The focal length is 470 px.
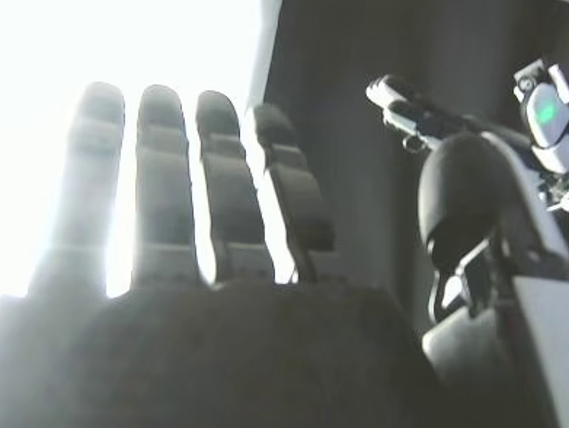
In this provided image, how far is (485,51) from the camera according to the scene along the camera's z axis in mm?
786

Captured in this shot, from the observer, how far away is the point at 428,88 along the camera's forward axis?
0.812 metres

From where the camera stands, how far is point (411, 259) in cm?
83.6

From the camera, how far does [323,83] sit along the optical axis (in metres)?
0.841

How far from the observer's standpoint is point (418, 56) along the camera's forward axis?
80.7 cm

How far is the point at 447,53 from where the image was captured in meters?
0.798
